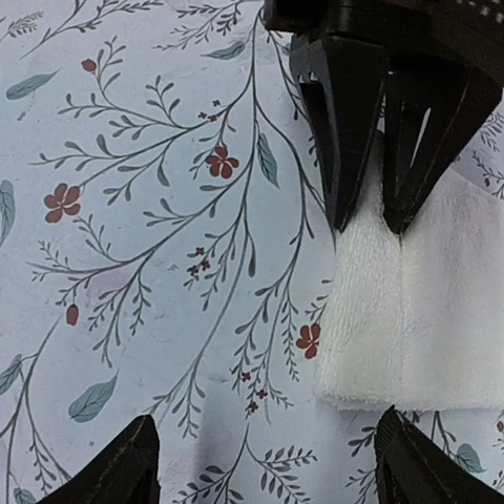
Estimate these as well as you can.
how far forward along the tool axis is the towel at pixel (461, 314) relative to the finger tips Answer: 0.066 m
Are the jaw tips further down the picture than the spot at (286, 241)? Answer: yes
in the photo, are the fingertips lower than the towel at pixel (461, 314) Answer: yes
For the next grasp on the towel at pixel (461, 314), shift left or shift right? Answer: right
